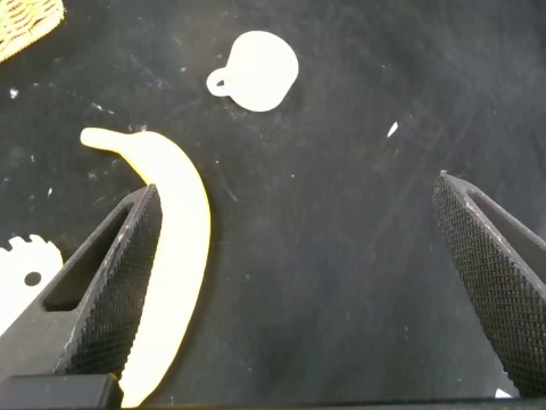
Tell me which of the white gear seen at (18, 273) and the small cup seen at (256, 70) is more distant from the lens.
small cup
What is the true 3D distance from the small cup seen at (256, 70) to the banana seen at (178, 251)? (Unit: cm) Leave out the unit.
15
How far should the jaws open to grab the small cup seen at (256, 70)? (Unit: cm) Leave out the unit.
5
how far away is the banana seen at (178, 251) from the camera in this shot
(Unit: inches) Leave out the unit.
9
